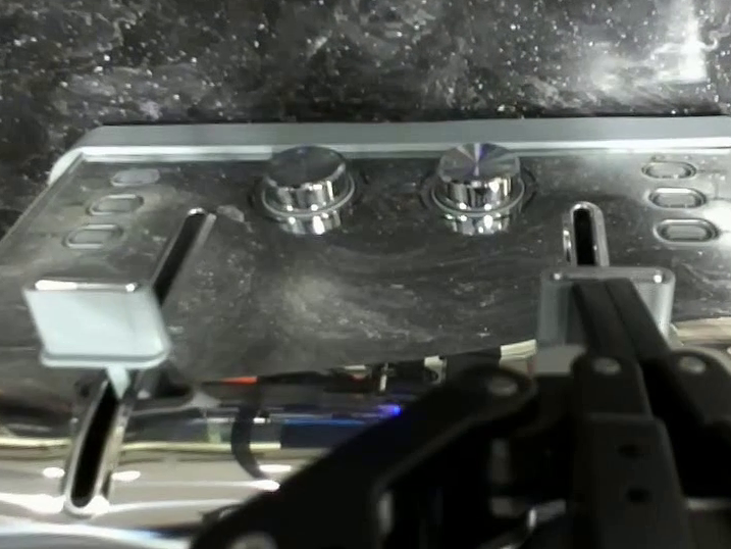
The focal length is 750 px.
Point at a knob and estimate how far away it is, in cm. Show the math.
Location: (480, 181)
Edges: (436, 178), (521, 178)
Size in the image = 521 - 436 = 85 px
Real size ≈ 2.6 cm
Depth = focal length * real size / size in the image = 750 * 2.6 / 85 = 22.9 cm
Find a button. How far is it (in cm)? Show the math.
Location: (113, 204)
Edges: (89, 206), (143, 202)
Size in the image = sqrt((143 - 89)^2 + (206 - 202)^2) = 54 px
Real size ≈ 1.7 cm
Depth = focal length * real size / size in the image = 750 * 1.7 / 54 = 23.6 cm
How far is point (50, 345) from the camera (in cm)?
17.8
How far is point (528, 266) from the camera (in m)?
0.224
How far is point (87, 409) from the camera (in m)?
0.184
